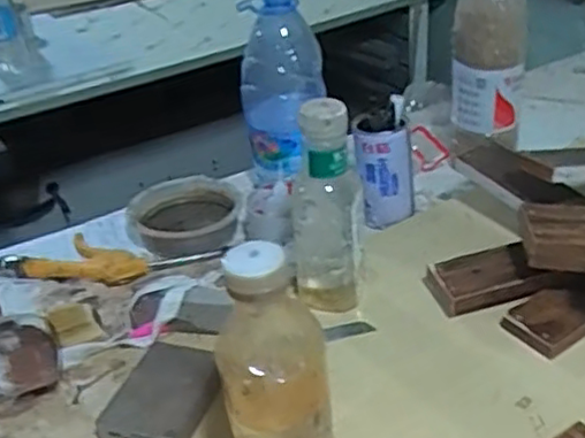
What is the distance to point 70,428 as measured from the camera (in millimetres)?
639

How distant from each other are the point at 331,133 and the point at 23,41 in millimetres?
896

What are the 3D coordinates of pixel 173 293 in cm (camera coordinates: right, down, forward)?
(-11.0, 7.1, 71.3)

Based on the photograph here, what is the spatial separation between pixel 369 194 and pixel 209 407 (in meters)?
0.338

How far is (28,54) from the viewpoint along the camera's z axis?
1380 mm

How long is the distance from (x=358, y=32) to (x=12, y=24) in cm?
63.2

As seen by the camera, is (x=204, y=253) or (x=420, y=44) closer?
(x=204, y=253)

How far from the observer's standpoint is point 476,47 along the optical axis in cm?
87.3

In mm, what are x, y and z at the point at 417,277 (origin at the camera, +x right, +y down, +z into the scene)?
(131, 61, 773)

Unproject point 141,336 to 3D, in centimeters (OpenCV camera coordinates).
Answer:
(-14.1, 11.1, 71.9)

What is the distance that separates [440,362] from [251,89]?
40.7cm

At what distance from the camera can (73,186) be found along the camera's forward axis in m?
1.777

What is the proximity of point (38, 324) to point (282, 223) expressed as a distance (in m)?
0.265

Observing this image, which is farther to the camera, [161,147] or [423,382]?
[161,147]

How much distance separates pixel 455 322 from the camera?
70.4 centimetres

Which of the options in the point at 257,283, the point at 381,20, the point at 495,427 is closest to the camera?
the point at 257,283

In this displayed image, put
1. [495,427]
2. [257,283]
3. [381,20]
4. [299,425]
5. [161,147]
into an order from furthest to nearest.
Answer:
[161,147], [381,20], [495,427], [299,425], [257,283]

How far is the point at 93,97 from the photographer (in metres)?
1.260

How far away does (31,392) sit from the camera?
0.662 m

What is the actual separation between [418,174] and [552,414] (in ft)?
1.481

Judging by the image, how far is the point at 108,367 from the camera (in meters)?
0.692

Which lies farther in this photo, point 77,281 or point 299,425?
point 77,281

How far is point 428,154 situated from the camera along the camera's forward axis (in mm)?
982
